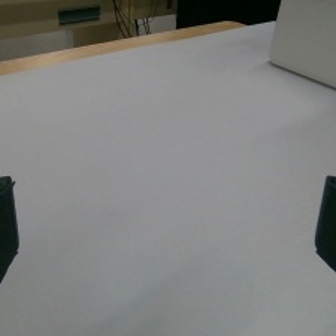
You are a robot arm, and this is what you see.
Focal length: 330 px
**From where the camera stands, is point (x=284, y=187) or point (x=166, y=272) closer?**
point (x=166, y=272)

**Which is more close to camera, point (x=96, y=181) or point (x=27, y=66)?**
point (x=96, y=181)

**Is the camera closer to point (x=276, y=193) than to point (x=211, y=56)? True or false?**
True.

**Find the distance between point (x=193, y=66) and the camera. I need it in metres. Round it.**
0.44

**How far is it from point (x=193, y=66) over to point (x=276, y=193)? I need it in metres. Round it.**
0.24

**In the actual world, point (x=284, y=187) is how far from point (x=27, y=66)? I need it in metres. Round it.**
0.36

